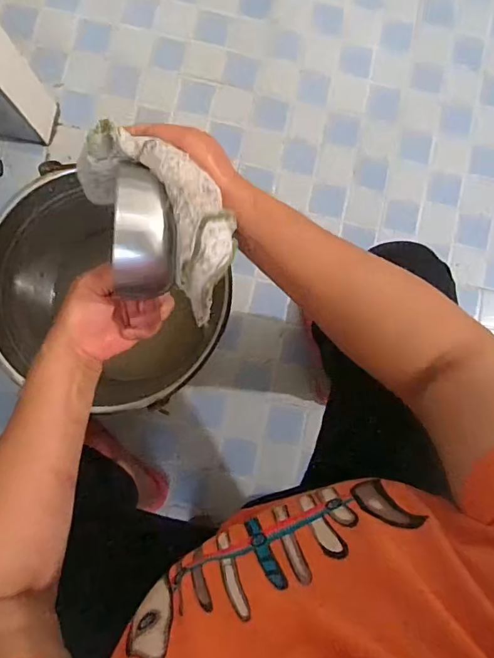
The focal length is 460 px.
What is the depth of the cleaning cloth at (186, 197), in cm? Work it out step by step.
Opposite edges: (93, 126), (223, 276)
Actual size ≈ 15.9 cm
Size in the image = √((223 − 93)² + (276 − 126)²) = 198 px
Distance from the camera = focal length × actual size / size in the image = 460 × 15.9 / 198 = 36.9 cm
